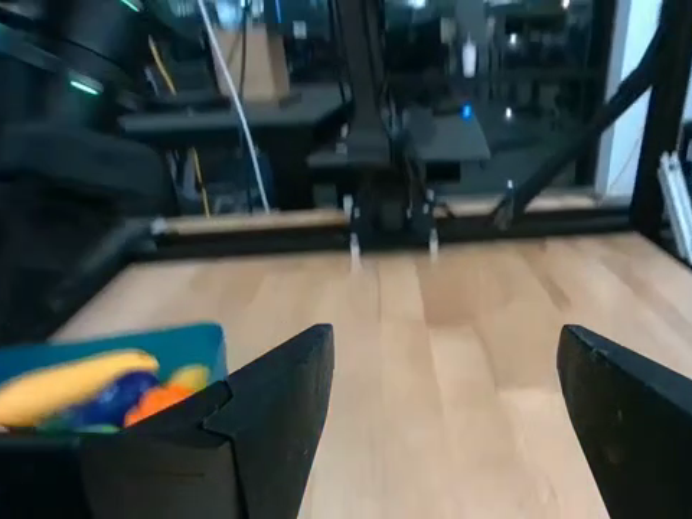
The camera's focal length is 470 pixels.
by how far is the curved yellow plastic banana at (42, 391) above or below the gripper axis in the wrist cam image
12.9 cm down.
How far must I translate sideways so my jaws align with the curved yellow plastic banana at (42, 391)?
25.2 cm to the left.
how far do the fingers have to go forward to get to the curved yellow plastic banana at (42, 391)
16.2 cm.
